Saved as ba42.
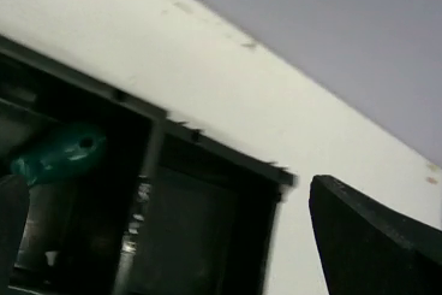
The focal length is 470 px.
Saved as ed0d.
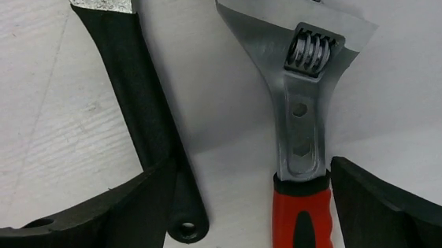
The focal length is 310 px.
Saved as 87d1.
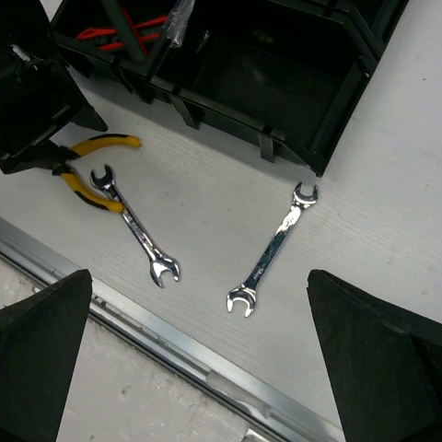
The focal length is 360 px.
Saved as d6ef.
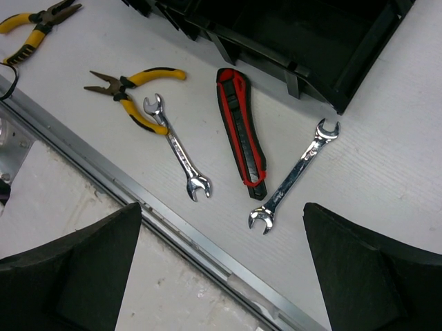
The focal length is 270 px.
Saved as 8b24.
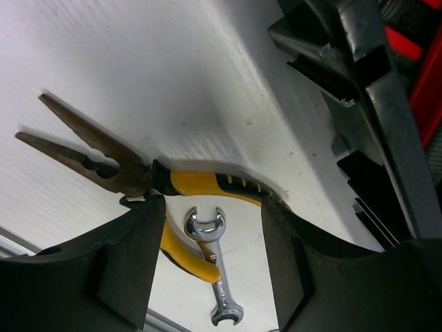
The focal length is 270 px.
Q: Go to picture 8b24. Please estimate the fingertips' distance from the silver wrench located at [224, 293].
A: 13.0 cm.
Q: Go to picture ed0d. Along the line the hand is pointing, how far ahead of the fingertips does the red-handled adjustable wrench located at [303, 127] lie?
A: 0.8 cm.
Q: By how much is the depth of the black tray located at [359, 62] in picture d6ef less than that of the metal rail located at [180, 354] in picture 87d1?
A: 11.0 cm.
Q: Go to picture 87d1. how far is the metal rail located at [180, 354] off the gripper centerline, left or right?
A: 2.0 cm left.
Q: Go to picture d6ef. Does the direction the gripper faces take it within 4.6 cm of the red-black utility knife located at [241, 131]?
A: No.
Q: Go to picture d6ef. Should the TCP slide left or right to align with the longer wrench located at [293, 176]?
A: Right.
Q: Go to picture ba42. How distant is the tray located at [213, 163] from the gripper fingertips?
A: 17.8 cm.
